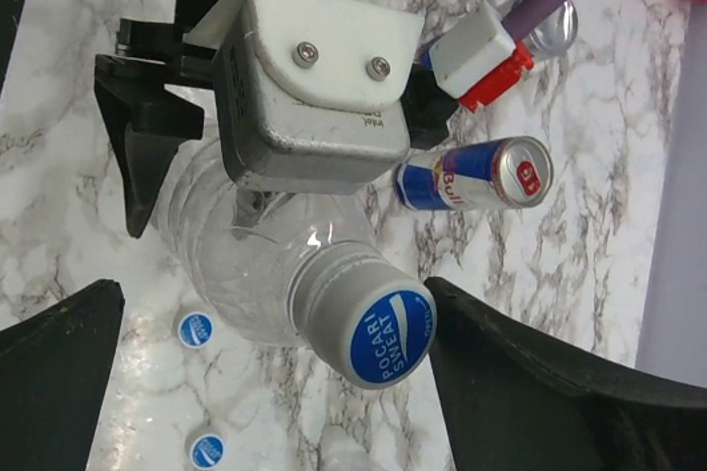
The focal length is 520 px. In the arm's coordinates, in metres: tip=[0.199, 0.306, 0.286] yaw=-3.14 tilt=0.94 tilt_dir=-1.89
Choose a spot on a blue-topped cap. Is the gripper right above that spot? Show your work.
Blue-topped cap: pixel (384, 329)
Going straight down, the gripper lands at: (268, 291)
Error right in the image ≈ 0.015 m
Error up in the image ≈ -0.006 m
Image right, in the arm's axes = (cos(yaw), sin(yaw)) = (cos(-3.14), sin(-3.14)) = (-1.000, -0.002)
Image up, in the arm's axes = (-sin(yaw), cos(yaw)) = (0.002, -1.000)
Move = error right × image right + error up × image up = 0.015 × (-1.000, -0.002) + (-0.006) × (0.002, -1.000) = (-0.015, 0.006) m
Target = tip + move = (0.199, 0.306) + (-0.015, 0.006) = (0.184, 0.312) m
Length of the move = √((-0.015)² + 0.006²) = 0.016 m
Lined up (within 0.02 m)? 0.016 < 0.02, so yes
